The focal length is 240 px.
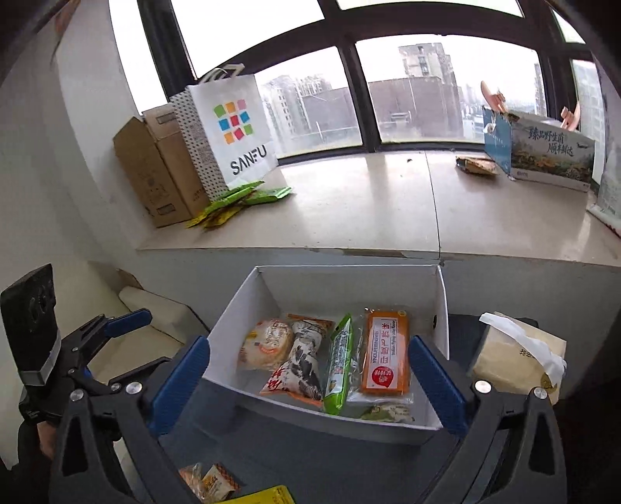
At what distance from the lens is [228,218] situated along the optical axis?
1.840 ft

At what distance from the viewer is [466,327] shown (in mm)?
313

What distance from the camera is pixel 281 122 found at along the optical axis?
0.80 meters

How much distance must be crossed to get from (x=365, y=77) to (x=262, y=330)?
30.69 inches

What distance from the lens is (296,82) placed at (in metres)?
0.67

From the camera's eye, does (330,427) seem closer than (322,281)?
Yes

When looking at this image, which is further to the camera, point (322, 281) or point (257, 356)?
point (322, 281)

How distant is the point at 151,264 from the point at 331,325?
2.187 ft

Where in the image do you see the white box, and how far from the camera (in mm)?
(241, 310), 356 mm

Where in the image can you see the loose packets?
(210,483)

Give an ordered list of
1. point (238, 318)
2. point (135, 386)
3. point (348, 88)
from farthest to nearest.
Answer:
point (348, 88), point (238, 318), point (135, 386)

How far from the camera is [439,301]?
0.881ft

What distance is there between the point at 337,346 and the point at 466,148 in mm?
732

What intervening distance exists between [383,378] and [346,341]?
0.07 metres

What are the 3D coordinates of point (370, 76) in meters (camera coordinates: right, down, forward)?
(0.209, -0.618, 0.565)

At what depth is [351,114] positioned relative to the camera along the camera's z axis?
0.69m

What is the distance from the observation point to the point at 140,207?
2.315ft

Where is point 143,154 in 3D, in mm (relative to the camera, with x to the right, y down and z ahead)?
(-500, -350, 546)

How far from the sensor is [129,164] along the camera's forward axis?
58.3 cm
